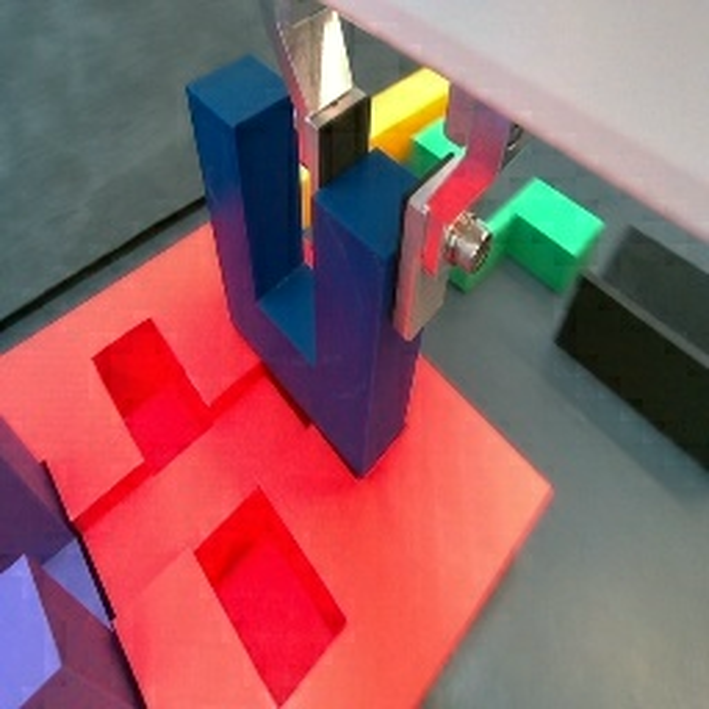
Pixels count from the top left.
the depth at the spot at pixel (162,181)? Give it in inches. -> roughly 14.2in
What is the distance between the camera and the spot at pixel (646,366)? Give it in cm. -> roughly 26.4cm
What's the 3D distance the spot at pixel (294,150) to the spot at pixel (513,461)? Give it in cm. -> roughly 14.4cm
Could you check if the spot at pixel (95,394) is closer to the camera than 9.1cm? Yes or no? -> no
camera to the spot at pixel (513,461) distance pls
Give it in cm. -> roughly 20.3cm
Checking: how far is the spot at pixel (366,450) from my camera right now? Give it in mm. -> roughly 188mm
